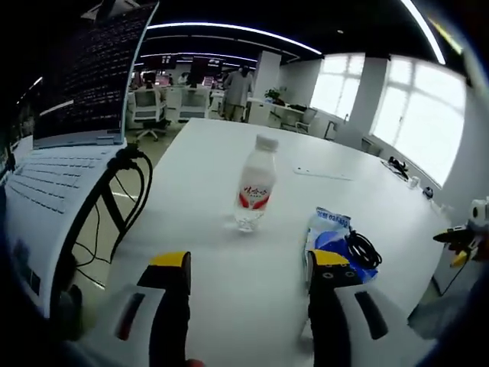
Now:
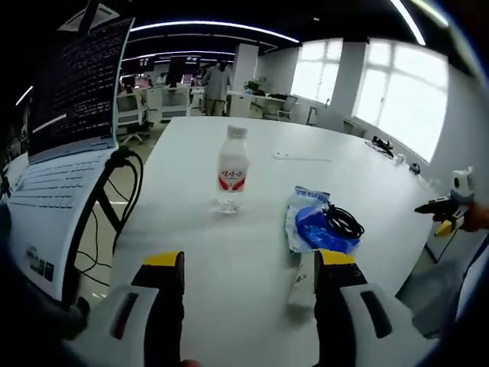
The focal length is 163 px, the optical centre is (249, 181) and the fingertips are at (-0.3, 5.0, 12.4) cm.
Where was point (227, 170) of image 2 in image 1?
[250, 185]
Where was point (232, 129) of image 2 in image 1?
[262, 140]
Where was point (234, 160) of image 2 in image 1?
[259, 174]
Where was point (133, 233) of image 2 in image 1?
[136, 242]
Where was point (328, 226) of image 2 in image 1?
[348, 254]
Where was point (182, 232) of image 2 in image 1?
[193, 245]
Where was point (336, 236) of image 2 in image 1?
[355, 265]
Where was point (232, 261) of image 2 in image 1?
[246, 285]
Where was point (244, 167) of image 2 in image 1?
[270, 184]
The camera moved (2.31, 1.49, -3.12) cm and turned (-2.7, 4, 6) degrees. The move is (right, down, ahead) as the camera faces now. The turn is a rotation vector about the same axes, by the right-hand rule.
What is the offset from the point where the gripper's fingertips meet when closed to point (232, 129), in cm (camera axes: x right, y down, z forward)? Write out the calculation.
In image 1: (262, 140)
Lens distortion: too large to triangulate
Estimated depth ≈ 24.2 cm
Right of the camera ≈ -2.6 cm
Down from the camera ≈ -8.1 cm
From the fingertips = (right, down, depth) - fingertips = (-2.6, -8.1, 24.2) - (-0.3, 5.0, 12.4) = (-2.3, -13.1, 11.8) cm
Would closing now pinch that exact spot? no
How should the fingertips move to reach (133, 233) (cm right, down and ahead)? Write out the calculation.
In image 1: (136, 242)
Lens distortion: too large to triangulate
Estimated depth ≈ 24.0 cm
Right of the camera ≈ -22.1 cm
Down from the camera ≈ 9.8 cm
From the fingertips = (right, down, depth) - fingertips = (-22.1, 9.8, 24.0) - (-0.3, 5.0, 12.4) = (-21.8, 4.8, 11.6) cm
Would closing now pinch that exact spot? no
